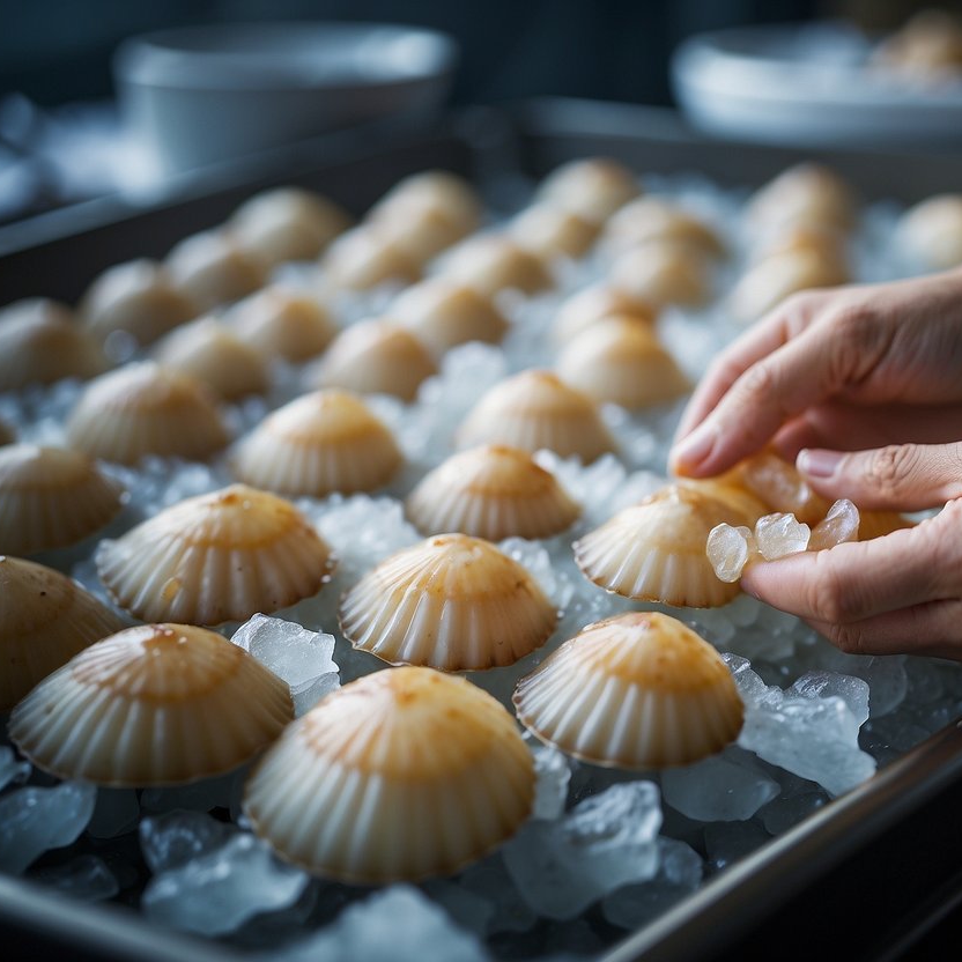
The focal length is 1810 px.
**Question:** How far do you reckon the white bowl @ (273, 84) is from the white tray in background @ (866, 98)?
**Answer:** Looks like 0.356 meters.

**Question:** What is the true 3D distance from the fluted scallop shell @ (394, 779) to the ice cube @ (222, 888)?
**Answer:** 0.051 meters or so.

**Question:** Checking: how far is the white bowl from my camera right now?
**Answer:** It's roughly 1.039 meters from the lens.

